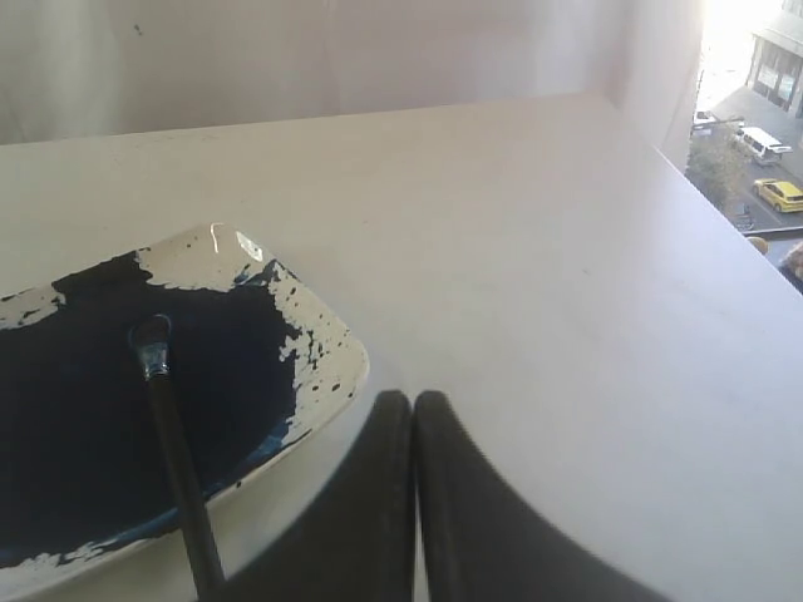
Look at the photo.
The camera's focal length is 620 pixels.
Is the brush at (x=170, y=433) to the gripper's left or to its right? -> left
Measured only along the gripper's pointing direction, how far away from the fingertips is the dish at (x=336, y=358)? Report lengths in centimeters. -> about 21 centimeters
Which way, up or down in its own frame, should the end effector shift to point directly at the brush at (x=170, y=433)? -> down
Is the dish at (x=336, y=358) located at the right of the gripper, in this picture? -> no
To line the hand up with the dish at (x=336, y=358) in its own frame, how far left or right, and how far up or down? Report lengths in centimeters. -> left 4 centimeters and down 9 centimeters
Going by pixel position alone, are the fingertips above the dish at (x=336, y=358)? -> no
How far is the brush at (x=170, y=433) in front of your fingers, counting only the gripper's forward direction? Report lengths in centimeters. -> about 18 centimeters
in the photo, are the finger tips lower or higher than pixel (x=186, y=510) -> higher
